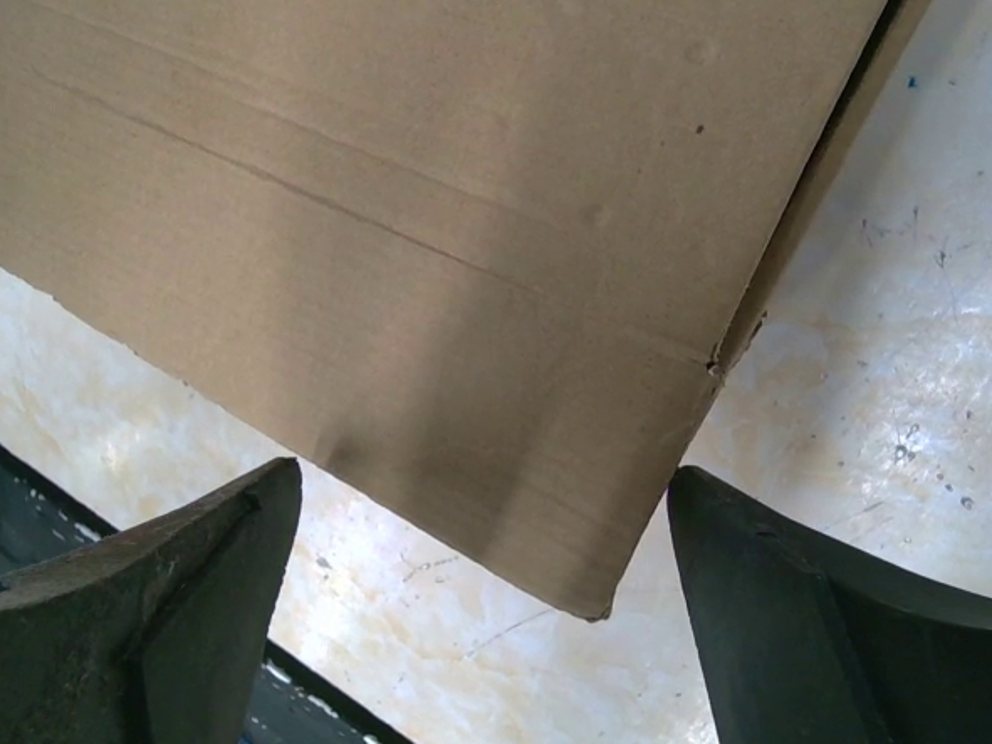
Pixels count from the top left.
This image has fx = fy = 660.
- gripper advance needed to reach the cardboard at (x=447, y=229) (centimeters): 3
